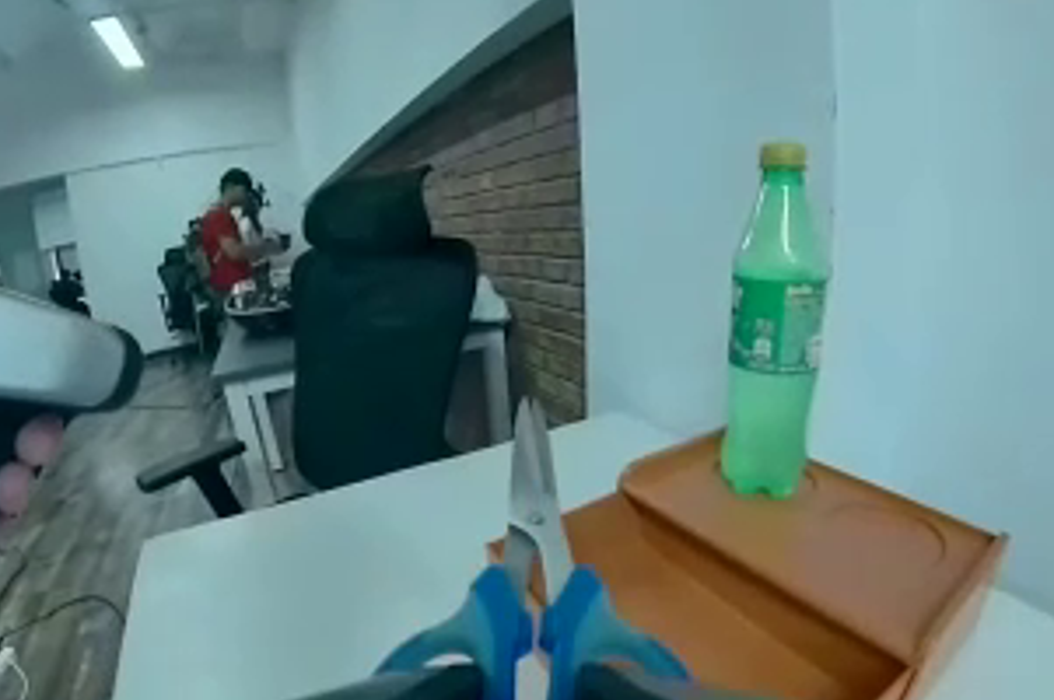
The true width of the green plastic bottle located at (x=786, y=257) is 2.2 inches.
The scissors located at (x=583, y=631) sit 4.6 inches from the camera.
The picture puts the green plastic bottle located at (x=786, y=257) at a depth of 11.8 inches.
